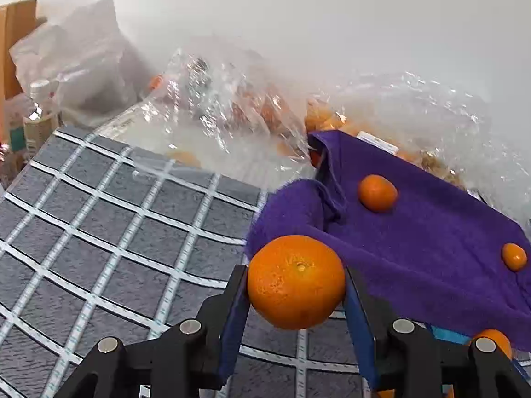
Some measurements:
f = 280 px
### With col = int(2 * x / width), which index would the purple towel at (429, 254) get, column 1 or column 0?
Column 1.

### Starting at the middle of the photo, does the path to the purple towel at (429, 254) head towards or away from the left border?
Away from.

